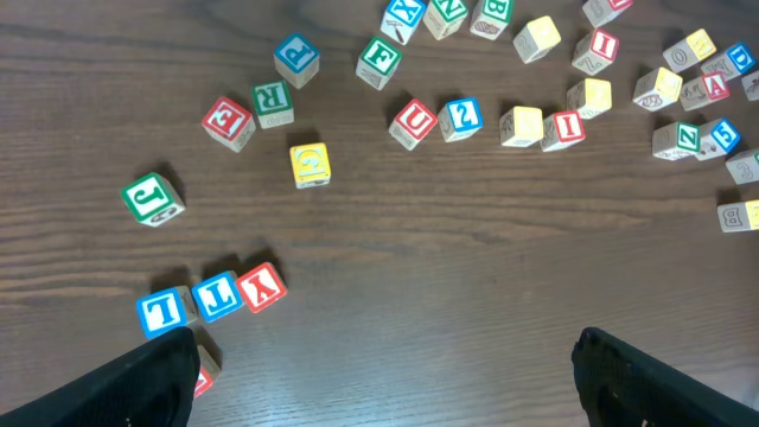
> Moving the plain cream wooden cube at [520, 125] toward the yellow block at [541, 27]: up or down, as seen in the picture?
up
> For the plain cream wooden cube at [520, 125] to end up horizontally centred in the image, which way sideways does it need to move?
left
> Can you tell me if the yellow cube at [310, 158] is right or left of the yellow block at [541, 27] in this shot?
left
> Would the gripper fingertips overshoot the yellow block at [541, 27] given a forward move of 80 cm? Return a boolean.
true
